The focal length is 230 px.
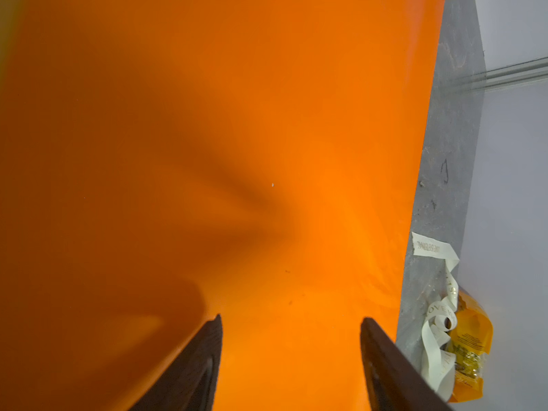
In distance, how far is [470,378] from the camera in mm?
426

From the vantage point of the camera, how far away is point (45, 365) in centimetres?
7.2

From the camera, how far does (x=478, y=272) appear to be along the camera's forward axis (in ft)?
1.729

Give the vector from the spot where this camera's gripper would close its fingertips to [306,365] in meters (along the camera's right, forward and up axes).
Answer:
(0.017, 0.054, -0.046)

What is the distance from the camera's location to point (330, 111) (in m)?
0.135

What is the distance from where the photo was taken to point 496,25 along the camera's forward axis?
438 millimetres

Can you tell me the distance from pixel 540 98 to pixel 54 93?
0.811m

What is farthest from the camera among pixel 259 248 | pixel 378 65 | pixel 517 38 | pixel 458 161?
pixel 517 38

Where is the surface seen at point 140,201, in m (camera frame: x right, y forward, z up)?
(-0.046, 0.083, 0.001)

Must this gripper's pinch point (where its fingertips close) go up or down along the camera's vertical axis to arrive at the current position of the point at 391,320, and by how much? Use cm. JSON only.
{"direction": "down", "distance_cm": 6.2}

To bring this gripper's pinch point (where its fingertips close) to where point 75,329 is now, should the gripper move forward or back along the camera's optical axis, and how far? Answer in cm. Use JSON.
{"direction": "back", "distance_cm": 1.9}

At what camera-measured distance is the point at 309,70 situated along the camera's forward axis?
0.121 meters

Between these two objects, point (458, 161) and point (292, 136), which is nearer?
point (292, 136)

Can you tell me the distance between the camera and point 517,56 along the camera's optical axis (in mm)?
494

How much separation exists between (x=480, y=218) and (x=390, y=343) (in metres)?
0.654

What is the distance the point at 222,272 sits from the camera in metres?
0.107

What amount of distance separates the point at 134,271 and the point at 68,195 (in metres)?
0.030

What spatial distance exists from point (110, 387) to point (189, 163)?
3.07 inches

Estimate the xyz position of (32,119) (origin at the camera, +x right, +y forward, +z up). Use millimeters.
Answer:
(-64, 64, 21)

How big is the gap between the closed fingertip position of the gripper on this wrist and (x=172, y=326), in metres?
0.045

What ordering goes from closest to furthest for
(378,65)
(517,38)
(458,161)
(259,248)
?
(259,248) → (378,65) → (458,161) → (517,38)

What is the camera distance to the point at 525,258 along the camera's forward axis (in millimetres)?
476

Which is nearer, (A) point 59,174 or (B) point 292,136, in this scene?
(A) point 59,174

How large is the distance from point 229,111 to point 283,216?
5.6 centimetres

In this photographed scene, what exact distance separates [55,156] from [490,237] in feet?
2.408

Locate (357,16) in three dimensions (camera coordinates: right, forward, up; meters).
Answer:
(0.053, 0.142, 0.111)

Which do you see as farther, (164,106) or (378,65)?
(378,65)
